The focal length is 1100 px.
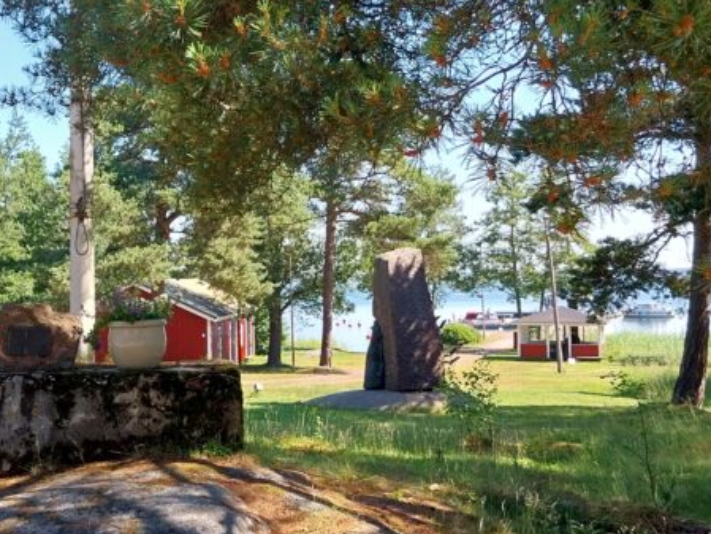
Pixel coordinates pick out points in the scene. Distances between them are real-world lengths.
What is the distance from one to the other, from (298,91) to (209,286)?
97.8 ft

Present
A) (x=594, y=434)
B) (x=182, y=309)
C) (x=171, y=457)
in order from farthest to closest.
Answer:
(x=182, y=309) → (x=594, y=434) → (x=171, y=457)

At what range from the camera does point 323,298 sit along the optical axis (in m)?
36.4

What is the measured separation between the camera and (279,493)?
6692 mm

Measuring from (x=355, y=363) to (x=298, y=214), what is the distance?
9767 mm

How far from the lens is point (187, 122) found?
17.3ft

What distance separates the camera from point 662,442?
38.0ft

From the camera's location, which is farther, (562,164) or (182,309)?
(182,309)

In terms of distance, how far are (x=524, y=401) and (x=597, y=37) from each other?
59.1 ft

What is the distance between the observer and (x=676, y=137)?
202 inches

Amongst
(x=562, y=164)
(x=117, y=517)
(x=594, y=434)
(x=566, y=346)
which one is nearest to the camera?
(x=562, y=164)

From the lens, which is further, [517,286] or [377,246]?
[517,286]

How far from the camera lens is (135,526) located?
18.7 ft

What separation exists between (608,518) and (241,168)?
3.46 metres

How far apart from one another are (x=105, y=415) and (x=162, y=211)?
28.9 m

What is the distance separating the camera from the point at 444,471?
28.7 feet

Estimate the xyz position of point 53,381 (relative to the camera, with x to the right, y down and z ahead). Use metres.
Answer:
(-2.05, 0.78, 7.35)

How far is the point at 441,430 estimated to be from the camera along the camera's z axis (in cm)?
1208

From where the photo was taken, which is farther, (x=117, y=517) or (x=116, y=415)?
(x=116, y=415)

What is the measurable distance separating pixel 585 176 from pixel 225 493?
2.93m

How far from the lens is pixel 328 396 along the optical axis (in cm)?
1895

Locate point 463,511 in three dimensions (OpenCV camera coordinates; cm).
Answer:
(66, 153, 732)

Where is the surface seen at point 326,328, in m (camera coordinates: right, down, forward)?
(-1.00, 1.99, 36.60)
